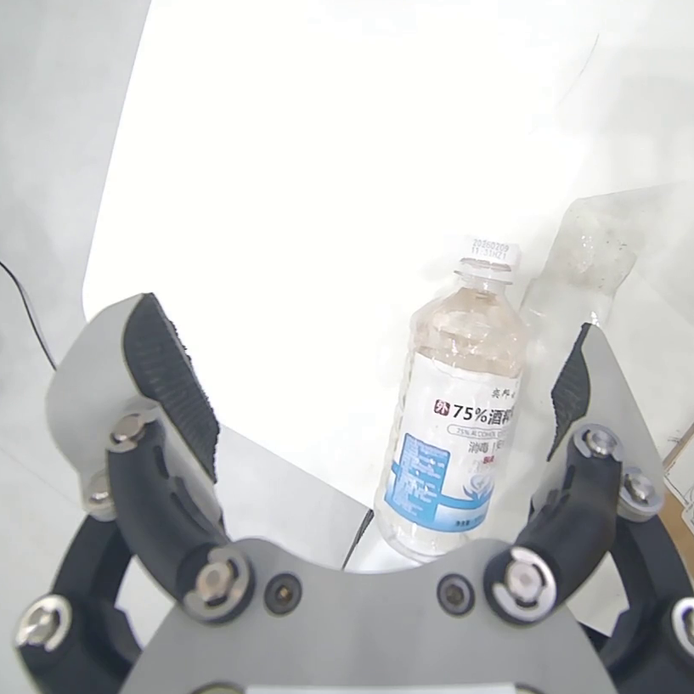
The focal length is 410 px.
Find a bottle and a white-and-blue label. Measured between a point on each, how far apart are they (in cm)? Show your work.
Bottle: at (466, 358), depth ~ 19.9 cm
White-and-blue label: at (454, 424), depth ~ 20.3 cm
Gap in the image plane ~ 3.4 cm
Depth gap = 20.3 - 19.9 = 0.4 cm
Distance = sqrt(gap in the image plane**2 + depth gap**2) = sqrt(3.4**2 + 0.4**2) = 3.4 cm
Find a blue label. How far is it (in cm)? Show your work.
Position in the image: (413, 489)
Edge pixels: (391, 469), (486, 511)
Size in the image = sqrt((486 - 391)**2 + (511 - 469)**2) = 104 px
Actual size ~ 5.7 cm
Distance = focal length * actual size / size in the image = 410 * 5.7 / 104 = 22.5 cm
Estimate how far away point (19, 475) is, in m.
1.293
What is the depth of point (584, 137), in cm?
22.0
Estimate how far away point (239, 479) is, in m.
1.062
